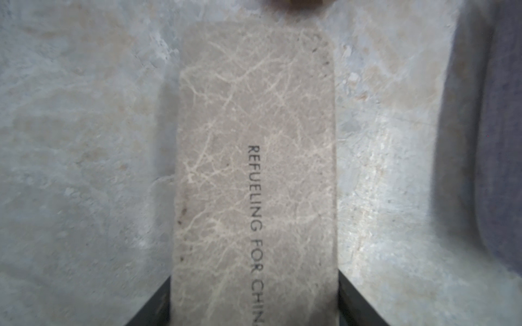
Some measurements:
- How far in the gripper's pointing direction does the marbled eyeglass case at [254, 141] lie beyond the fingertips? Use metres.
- ~0.010 m
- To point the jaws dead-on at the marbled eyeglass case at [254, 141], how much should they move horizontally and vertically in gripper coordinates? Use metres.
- 0.001 m left; 0.062 m up
